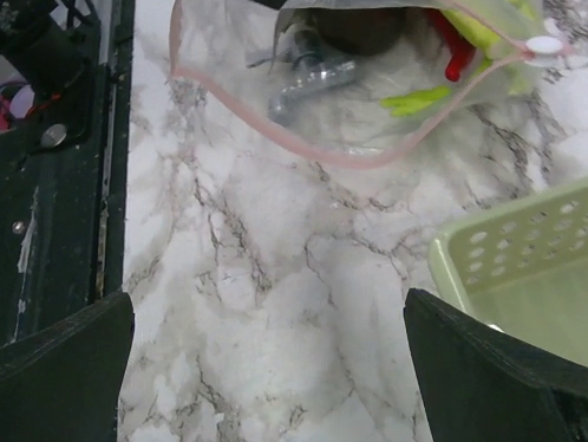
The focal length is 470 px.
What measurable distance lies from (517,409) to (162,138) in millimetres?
399

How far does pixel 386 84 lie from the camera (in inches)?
15.22

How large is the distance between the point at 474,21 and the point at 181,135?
0.832 feet

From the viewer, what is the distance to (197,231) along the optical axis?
36.2 centimetres

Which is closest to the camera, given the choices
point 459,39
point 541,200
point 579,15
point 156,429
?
point 541,200

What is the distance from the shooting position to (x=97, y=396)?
0.115 metres

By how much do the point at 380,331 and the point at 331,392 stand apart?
48 millimetres

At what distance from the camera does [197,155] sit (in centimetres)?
40.3

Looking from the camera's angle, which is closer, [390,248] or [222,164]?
[390,248]

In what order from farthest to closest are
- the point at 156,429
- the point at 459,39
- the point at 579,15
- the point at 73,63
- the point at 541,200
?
the point at 73,63, the point at 579,15, the point at 459,39, the point at 156,429, the point at 541,200

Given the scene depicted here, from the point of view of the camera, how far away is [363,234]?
1.060 feet

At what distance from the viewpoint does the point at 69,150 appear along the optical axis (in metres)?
0.453

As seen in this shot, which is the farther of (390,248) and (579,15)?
(579,15)

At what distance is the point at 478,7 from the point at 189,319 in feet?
0.886

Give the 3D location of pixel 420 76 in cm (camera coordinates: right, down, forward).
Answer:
(10.3, -11.7, 38.1)

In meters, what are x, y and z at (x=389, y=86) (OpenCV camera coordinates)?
(0.078, -0.109, 0.384)

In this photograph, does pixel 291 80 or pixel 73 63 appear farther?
pixel 73 63

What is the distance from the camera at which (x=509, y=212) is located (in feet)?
0.701

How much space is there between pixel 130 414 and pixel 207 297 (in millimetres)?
93

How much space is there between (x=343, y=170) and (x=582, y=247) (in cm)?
16.6

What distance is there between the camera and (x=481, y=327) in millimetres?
105

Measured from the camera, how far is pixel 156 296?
34.3 centimetres

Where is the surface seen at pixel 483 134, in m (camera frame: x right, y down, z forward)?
(0.137, -0.063, 0.339)
